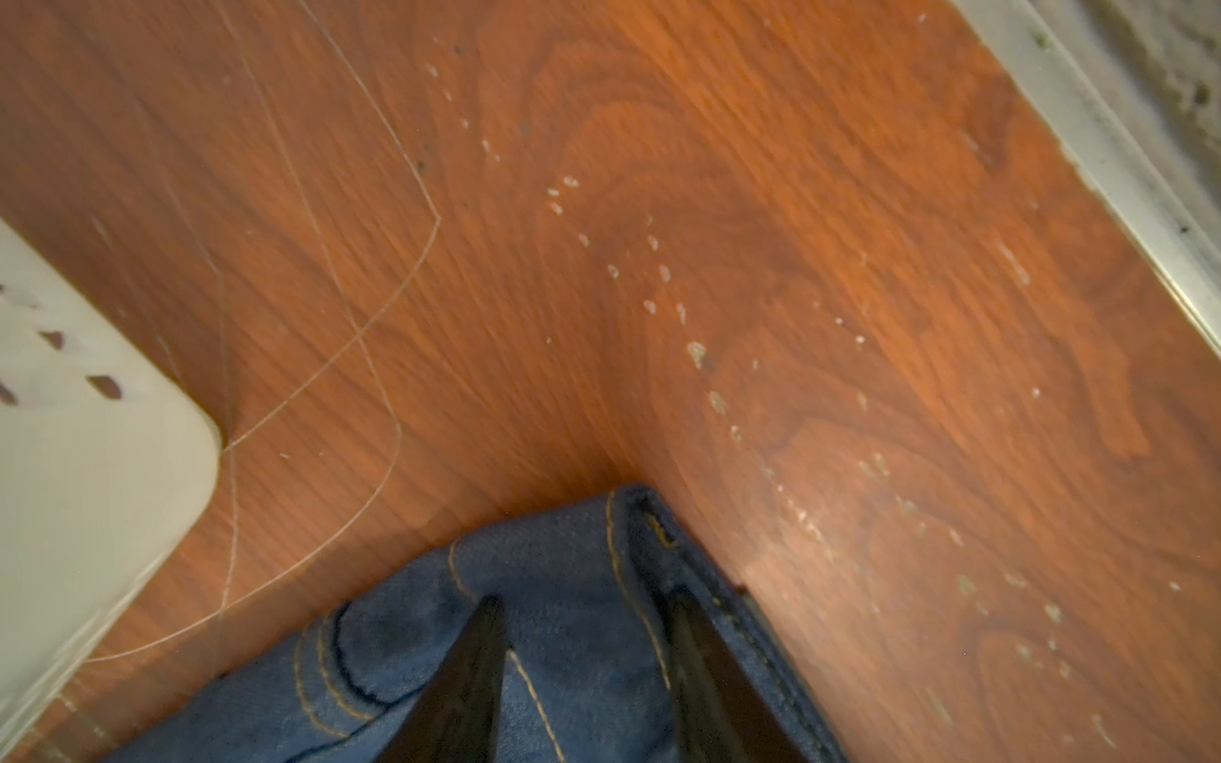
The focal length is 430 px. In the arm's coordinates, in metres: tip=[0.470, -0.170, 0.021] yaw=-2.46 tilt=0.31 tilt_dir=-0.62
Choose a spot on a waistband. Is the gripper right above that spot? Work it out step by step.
Waistband: at (575, 549)
Spot straight below the gripper: (583, 617)
Error right in the image ≈ -0.001 m
Error up in the image ≈ 0.016 m
Image right, in the arm's axes = (cos(yaw), sin(yaw)) = (cos(-2.46), sin(-2.46)) = (-0.777, -0.630)
Image up, in the arm's axes = (-sin(yaw), cos(yaw)) = (0.630, -0.777)
Move = error right × image right + error up × image up = -0.001 × (-0.777, -0.630) + 0.016 × (0.630, -0.777) = (0.011, -0.012) m
Goal = tip + move = (0.470, -0.170) + (0.011, -0.012) = (0.481, -0.182) m
Distance to move = √(0.011² + (-0.012)²) = 0.016 m
Lined up (within 0.02 m)? 0.016 < 0.02, so yes
